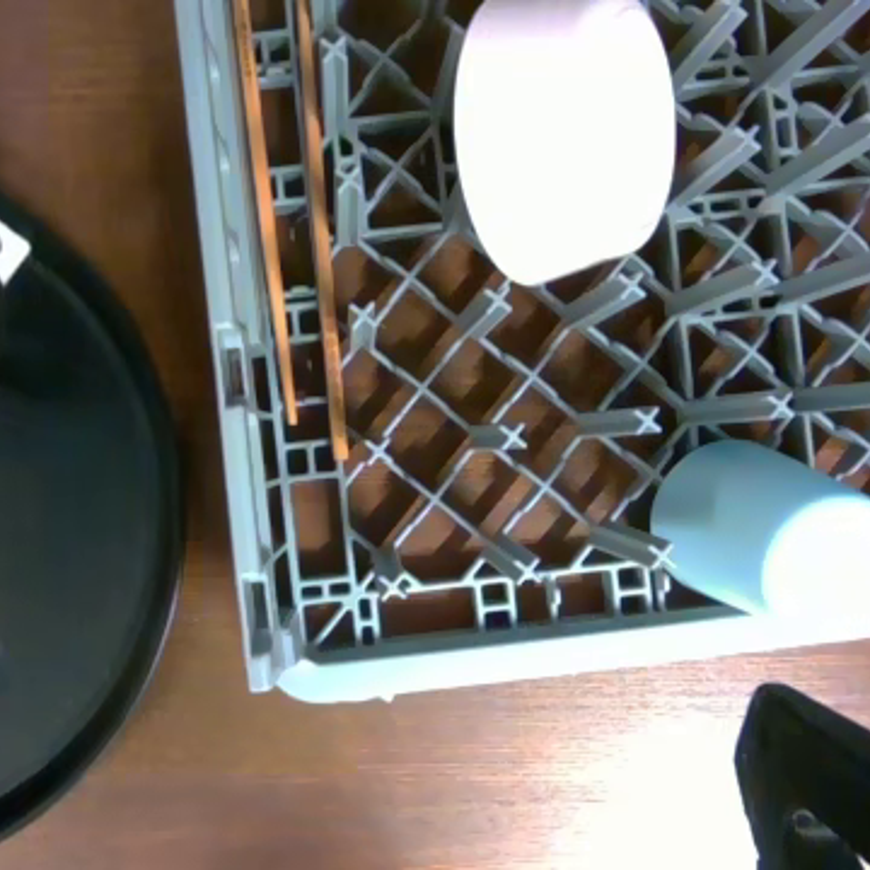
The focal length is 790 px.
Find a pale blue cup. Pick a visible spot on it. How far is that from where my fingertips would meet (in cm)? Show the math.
Where the fingertips would meet: at (348, 721), depth ≈ 9.5 cm
Pale blue cup: at (784, 544), depth ≈ 29.7 cm
Forward = object depth - fingertip depth = 29.7 - 9.5 = 20.2 cm
Right of the fingertips ≈ 16.5 cm
Down from the fingertips ≈ 0.8 cm
Total distance = √(forward² + right² + down²) = √(20.2² + 16.5² + 0.8²) = 26.1 cm
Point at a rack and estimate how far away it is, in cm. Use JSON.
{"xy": [554, 641], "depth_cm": 37.7}
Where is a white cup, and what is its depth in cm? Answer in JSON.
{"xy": [566, 122], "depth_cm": 29.8}
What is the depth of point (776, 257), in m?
0.387
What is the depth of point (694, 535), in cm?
34.0
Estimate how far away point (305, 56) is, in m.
0.380
